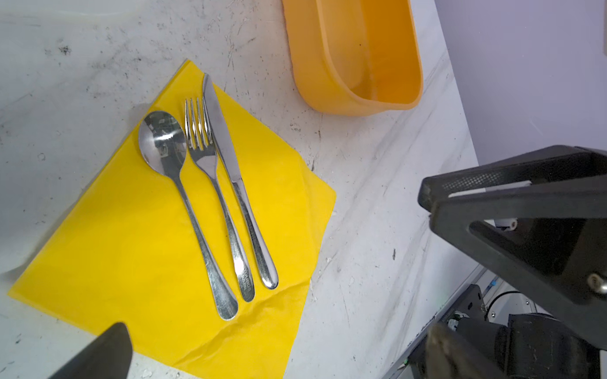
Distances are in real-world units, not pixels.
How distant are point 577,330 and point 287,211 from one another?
0.21 metres

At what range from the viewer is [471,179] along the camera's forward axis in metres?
0.16

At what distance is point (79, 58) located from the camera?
19.6 cm

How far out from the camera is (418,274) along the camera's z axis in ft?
1.38

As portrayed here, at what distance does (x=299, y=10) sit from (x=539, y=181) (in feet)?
0.79

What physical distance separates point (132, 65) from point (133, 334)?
7.25 inches

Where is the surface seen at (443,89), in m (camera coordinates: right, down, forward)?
(0.247, -0.167, 0.537)

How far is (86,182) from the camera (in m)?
0.19

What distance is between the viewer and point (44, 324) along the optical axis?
17.3 centimetres

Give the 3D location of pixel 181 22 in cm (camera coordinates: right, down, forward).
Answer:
(-10.7, -13.7, 24.5)

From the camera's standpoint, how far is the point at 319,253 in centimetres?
31.7

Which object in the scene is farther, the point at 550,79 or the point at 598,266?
the point at 550,79

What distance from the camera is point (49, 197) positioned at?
17.9 cm

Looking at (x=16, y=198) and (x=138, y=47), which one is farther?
(x=138, y=47)

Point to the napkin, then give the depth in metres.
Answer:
(142, 241), 0.208 metres

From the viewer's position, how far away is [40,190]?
176 millimetres

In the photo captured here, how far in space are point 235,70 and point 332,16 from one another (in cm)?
17.0

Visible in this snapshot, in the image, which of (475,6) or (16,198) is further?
(475,6)
